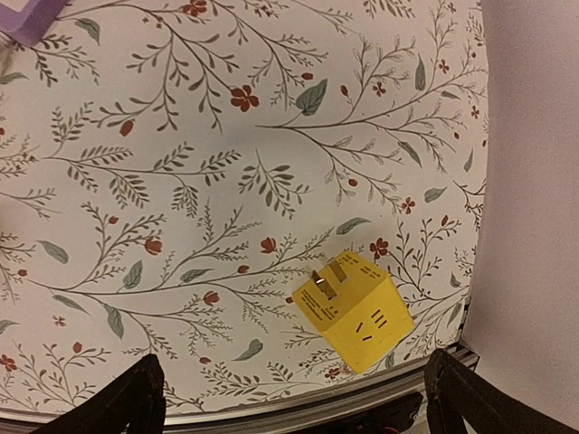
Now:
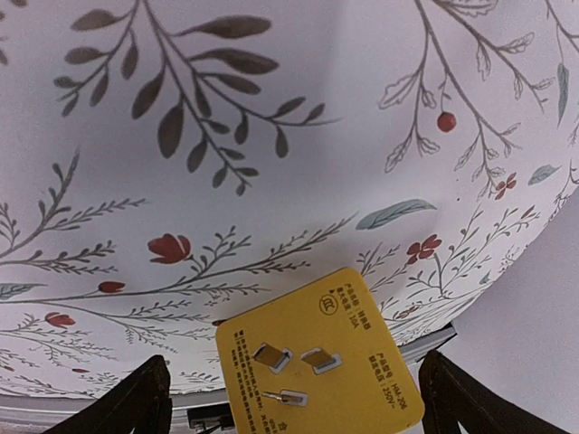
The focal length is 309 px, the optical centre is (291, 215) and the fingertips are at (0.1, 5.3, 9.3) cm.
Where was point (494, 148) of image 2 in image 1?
[384, 188]
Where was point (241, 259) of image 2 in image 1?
[294, 251]
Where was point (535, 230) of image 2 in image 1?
[468, 234]
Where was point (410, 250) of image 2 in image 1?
[371, 248]
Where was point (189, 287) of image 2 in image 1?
[275, 268]
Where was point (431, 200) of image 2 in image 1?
[366, 217]
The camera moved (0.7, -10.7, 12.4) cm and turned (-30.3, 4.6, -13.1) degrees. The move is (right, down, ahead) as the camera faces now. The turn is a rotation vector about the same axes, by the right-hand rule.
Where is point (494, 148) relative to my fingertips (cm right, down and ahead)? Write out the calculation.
In image 1: (384, 188)
Lens distortion: large, but it has little effect on this depth
Without the rotation = (384, 188) rotated by (30.3, -4.6, 13.1) degrees = (398, 27)
Shift in y = 27 - 148 = -121 px
Pixels from centre = 27 - 215 = -188 px
Depth = (focal length × move down - pixels from centre × move ahead) / shift = (309 × (-10.7) - (-188) × 12.4) / (-121) = (-3306.3 - (-2331.2)) / (-121) = -975.1 / (-121) = 8.1 cm
Right of the camera ≈ 6.4 cm
Down from the camera ≈ -2.1 cm
Offset = (right, down, depth) - fingertips = (6.4, -2.1, 8.1) - (0.1, 5.3, 9.3) = (6.3, -7.4, -1.2) cm
Would the fingertips close on that exact spot? no
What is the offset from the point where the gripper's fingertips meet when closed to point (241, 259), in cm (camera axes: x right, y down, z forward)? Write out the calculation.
In image 1: (294, 251)
Lens distortion: small
Without the rotation = (294, 251) rotated by (30.3, -4.6, 13.1) degrees = (279, 78)
Shift in y = 78 - 259 = -181 px
Pixels from centre = 78 - 215 = -137 px
Depth = (focal length × move down - pixels from centre × move ahead) / shift = (309 × (-10.7) - (-137) × 12.4) / (-181) = (-3306.3 - (-1698.8)) / (-181) = -1607.5 / (-181) = 8.9 cm
Right of the camera = (x - centre x) × depth / focal length = (241 - 291) × 8.9 / 309 = -1.4 cm
Down from the camera = (y - centre y) × depth / focal length = (259 - 215) × 8.9 / 309 = 1.3 cm
Offset = (right, down, depth) - fingertips = (-1.4, 1.3, 8.9) - (0.1, 5.3, 9.3) = (-1.5, -4.0, -0.4) cm
Would the fingertips close on that exact spot? no
